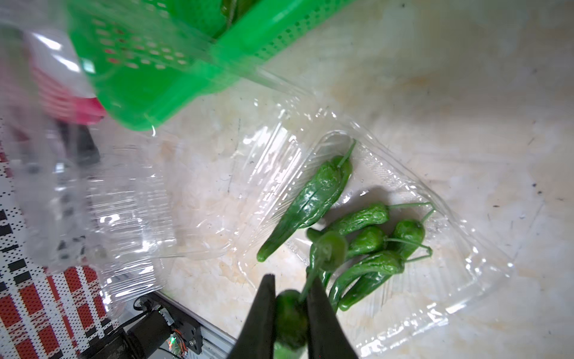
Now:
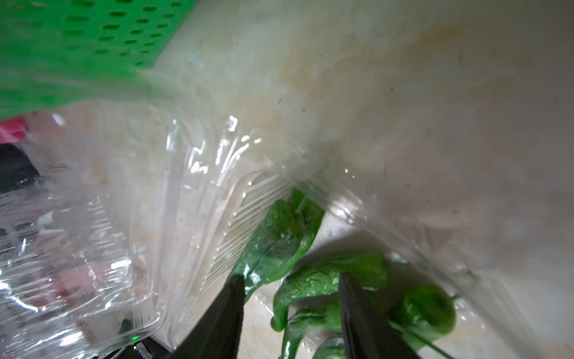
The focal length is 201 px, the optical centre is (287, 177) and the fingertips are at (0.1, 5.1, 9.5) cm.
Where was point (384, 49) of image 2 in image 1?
[390, 83]
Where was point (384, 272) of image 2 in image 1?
[385, 212]
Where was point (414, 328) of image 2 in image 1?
[402, 240]
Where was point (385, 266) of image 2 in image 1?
[386, 208]
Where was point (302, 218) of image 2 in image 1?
[340, 171]
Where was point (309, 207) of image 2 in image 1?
[345, 165]
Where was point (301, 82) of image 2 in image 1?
[341, 97]
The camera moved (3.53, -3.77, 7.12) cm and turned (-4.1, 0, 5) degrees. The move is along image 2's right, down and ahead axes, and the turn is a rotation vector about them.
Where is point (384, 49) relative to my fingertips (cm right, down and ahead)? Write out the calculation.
Same point in image 1: (390, 83)
Lens distortion: small
Corrected for the turn = (390, 83) rotated by (4.1, 0, -5) degrees = (384, 56)
Disparity in y = 56 - 49 = 7 px, too small to triangulate
Depth ≈ 8.4 cm
Right of the camera ≈ 4.0 cm
Down from the camera ≈ -5.0 cm
Offset = (right, down, depth) - fingertips = (4.0, -5.0, 8.4) - (0.1, 5.1, 9.5) = (3.9, -10.1, -1.1) cm
Between the fingers? no
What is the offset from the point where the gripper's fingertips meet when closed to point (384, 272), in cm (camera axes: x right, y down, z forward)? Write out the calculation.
Same point in image 1: (385, 212)
Lens distortion: small
Corrected for the turn = (385, 212) rotated by (4.1, 0, -5) degrees = (386, 189)
Disparity in y = 189 - 272 = -83 px
Pixels from centre = 189 - 177 = 12 px
Depth = (focal length × move down - pixels from centre × move ahead) / disparity = (201 × (-3.77) - 12 × 7.12) / (-83) = (-757.77 - 85.44) / (-83) = -843.21 / (-83) = 10.2 cm
Right of the camera ≈ 4.9 cm
Down from the camera ≈ 4.5 cm
Offset = (right, down, depth) - fingertips = (4.9, 4.5, 10.2) - (0.1, 5.1, 9.5) = (4.8, -0.6, 0.7) cm
Between the fingers? maybe
